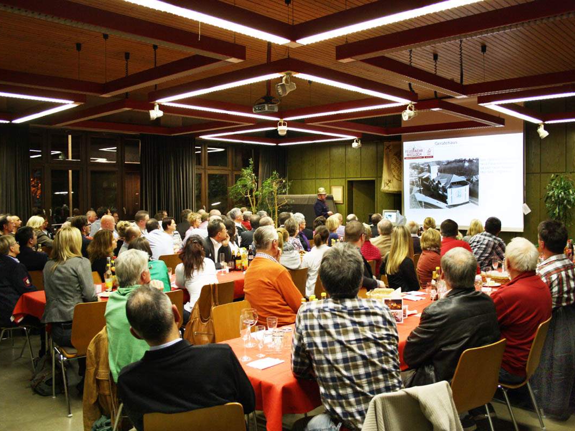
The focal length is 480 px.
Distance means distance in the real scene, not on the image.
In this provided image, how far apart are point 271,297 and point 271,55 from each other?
16.6 ft

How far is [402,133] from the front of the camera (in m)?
13.1

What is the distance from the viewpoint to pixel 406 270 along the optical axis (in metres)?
5.01

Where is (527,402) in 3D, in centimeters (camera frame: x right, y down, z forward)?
(212, 165, 427)

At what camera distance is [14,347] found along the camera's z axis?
6.05 m

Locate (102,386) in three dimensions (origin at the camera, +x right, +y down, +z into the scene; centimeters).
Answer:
(-124, 114, 320)

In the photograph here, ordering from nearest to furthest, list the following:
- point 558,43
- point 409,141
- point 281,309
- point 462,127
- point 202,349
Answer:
1. point 202,349
2. point 281,309
3. point 558,43
4. point 462,127
5. point 409,141

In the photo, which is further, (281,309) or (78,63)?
(78,63)

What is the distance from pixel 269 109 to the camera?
23.5 feet

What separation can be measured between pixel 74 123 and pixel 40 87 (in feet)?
16.1

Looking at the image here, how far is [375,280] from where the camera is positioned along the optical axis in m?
4.88

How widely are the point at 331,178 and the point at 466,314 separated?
13.5 m

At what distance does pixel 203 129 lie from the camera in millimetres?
11591

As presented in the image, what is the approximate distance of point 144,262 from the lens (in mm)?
3286

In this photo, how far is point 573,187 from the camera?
37.5 feet

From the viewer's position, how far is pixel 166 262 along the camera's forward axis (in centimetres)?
693

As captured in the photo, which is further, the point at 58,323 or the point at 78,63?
the point at 78,63

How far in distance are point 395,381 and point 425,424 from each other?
34 cm

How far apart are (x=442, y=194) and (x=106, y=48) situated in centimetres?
928

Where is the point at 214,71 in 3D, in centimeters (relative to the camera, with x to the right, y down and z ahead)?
(-133, -262, 871)

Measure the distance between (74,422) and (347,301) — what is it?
2976 mm

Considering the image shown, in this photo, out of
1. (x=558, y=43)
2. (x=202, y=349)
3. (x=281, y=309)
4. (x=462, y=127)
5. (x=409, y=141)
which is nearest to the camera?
(x=202, y=349)

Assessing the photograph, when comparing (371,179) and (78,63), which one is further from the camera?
(371,179)
